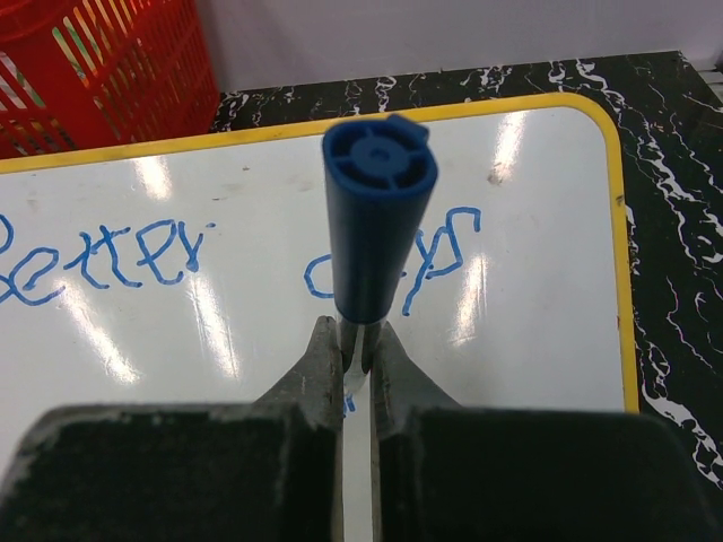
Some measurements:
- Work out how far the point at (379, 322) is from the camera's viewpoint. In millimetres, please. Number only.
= 92
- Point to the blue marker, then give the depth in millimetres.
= (377, 215), 53 mm
